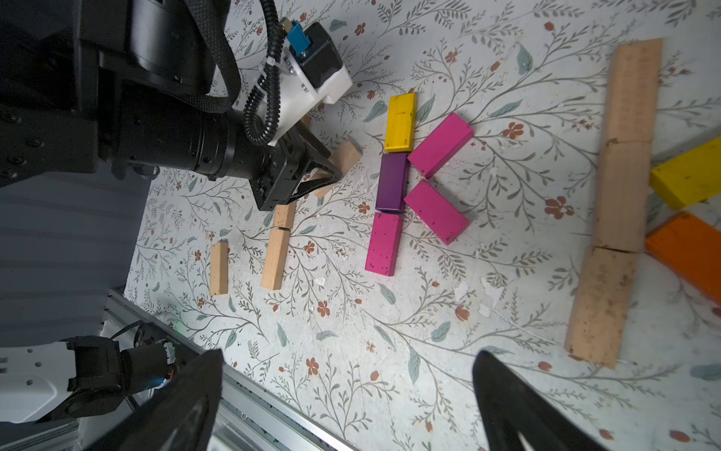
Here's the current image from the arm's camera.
Measured left/right from the fingertips, the yellow block at pixel (x=401, y=104) sits 5.7cm right.
The straight-line distance between the gripper tips and the purple block at pixel (x=394, y=162) is 21.9cm.
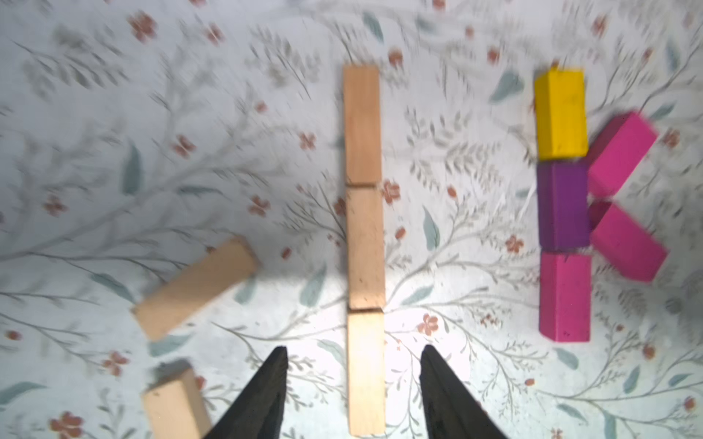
Measured left/right from the fingertips, the slanted tan block at pixel (x=230, y=264) sits 7.6cm left.
The straight-line distance between the gripper tips and the purple block at pixel (x=562, y=191) is 18.6cm.
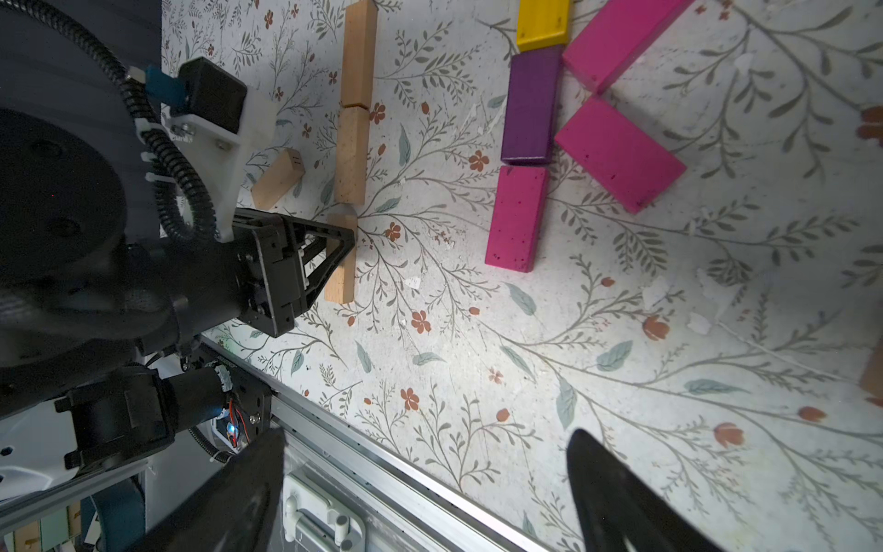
Measured left/right from the fingertips, the purple block at pixel (x=529, y=129) sits 6.0cm right.
The straight-line distance between the gripper tips and the yellow block at pixel (x=553, y=33) is 21.0cm.
